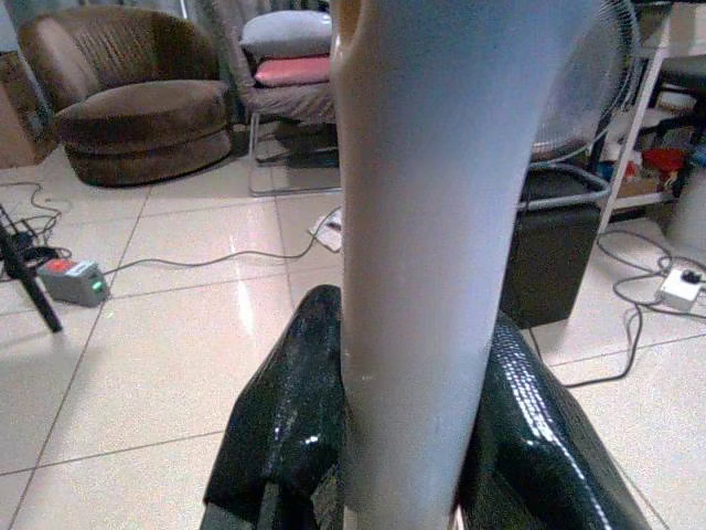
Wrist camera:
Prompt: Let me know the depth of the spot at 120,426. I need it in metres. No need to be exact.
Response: ~0.87 metres

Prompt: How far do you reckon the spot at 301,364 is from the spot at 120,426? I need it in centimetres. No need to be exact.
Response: ~97 centimetres

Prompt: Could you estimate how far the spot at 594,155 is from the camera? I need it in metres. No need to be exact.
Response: ~1.28 metres

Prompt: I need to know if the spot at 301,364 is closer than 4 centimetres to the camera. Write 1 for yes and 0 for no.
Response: 0

